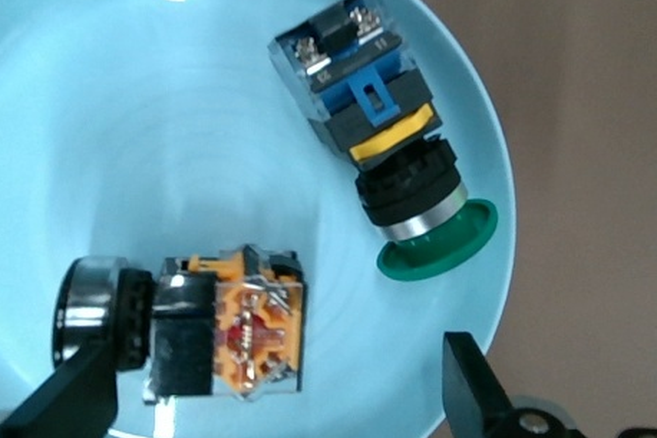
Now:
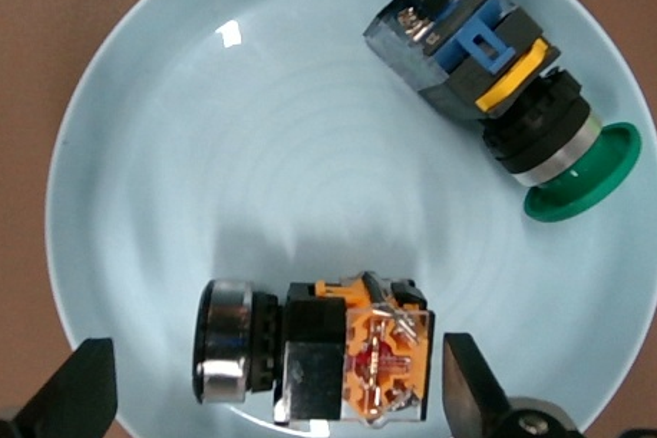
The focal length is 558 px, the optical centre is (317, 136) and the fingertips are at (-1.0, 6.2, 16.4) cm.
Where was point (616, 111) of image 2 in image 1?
[483, 187]
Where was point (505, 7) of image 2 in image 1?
[404, 65]
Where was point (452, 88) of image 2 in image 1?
[331, 129]
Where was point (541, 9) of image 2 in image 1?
[439, 76]
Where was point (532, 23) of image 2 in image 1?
[425, 87]
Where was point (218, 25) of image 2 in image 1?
out of view
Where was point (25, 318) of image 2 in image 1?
out of view
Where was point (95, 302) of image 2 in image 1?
out of view
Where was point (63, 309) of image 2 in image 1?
out of view
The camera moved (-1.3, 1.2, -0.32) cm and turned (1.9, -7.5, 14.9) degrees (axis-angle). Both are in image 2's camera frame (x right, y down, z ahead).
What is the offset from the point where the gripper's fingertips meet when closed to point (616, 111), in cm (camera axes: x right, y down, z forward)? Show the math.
Same point in image 1: (483, 187)
Lens distortion: small
Corrected for the turn = (483, 187) rotated by (-1.9, 7.5, -14.9) degrees = (577, 152)
Parallax in y = 152 - 111 = 41 px
Pixels from centre = 152 - 136 = 16 px
Depth = (focal length * move down - pixels from centre * move ahead) / parallax = (558 * 1.2 - 16 * (-0.32)) / 41 = (669.6 - (-5.12)) / 41 = 674.72 / 41 = 16.5 cm
Right of the camera = (x - centre x) * depth / focal length = (616 - 317) * 16.5 / 558 = 8.8 cm
Down from the camera = (y - centre y) * depth / focal length = (111 - 136) * 16.5 / 558 = -0.7 cm
Offset = (right, down, depth) - fingertips = (8.8, -0.7, 16.5) - (-1.0, 6.2, 16.4) = (9.8, -6.9, 0.1) cm
Between the fingers? no
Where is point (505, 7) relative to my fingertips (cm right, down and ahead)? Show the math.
Same point in image 1: (404, 65)
Lens distortion: small
Corrected for the turn = (404, 65) rotated by (-1.9, 7.5, -14.9) degrees = (460, 52)
Parallax in x = 460 - 505 = -45 px
Pixels from centre = 460 - 317 = 143 px
Depth = (focal length * move right - pixels from centre * move ahead) / parallax = (558 * (-1.3) - 143 * (-0.32)) / (-45) = (-725.4 - (-45.76)) / (-45) = -679.64 / (-45) = 15.1 cm
Right of the camera = (x - centre x) * depth / focal length = (505 - 317) * 15.1 / 558 = 5.1 cm
Down from the camera = (y - centre y) * depth / focal length = (7 - 136) * 15.1 / 558 = -3.5 cm
Offset = (right, down, depth) - fingertips = (5.1, -3.5, 15.1) - (-1.0, 6.2, 16.4) = (6.1, -9.7, -1.3) cm
Between the fingers? no
